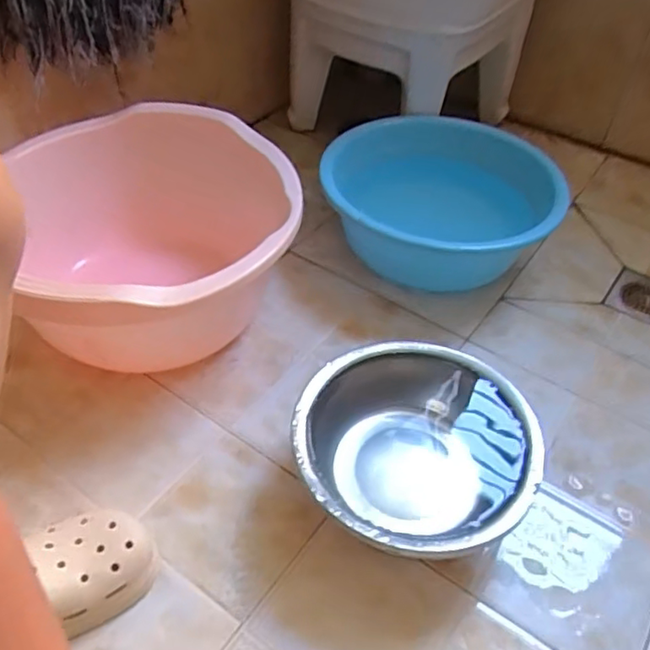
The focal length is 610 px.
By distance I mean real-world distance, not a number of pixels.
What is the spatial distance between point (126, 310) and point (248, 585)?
10.72 inches

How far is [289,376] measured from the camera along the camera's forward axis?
0.724 metres

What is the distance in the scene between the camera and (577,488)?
2.106 feet

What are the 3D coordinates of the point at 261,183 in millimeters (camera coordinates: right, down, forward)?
(-81, -180, 779)

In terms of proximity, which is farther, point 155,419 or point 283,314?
point 283,314

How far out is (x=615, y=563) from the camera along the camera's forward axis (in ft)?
1.918

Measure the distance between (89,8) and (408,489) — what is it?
0.649m

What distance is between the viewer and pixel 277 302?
81.1 cm

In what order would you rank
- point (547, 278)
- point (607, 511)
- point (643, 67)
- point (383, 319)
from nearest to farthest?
point (607, 511) → point (383, 319) → point (547, 278) → point (643, 67)

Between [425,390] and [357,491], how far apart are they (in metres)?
0.120

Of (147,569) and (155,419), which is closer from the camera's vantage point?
(147,569)

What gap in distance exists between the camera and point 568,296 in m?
0.879

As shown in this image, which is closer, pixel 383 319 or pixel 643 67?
pixel 383 319

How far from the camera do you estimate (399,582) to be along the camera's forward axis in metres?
0.560

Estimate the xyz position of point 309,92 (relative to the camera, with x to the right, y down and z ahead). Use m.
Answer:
(-0.029, -0.426, 1.120)

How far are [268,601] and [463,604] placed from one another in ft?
0.578

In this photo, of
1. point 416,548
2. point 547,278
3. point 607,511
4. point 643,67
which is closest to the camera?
point 416,548

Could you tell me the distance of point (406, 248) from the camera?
786 millimetres

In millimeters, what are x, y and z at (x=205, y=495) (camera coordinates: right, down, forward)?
(-119, 170, 612)

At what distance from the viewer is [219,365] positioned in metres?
0.729

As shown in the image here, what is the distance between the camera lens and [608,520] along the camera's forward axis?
0.619 m

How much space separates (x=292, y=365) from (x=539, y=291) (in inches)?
15.39

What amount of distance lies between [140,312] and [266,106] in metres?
0.816
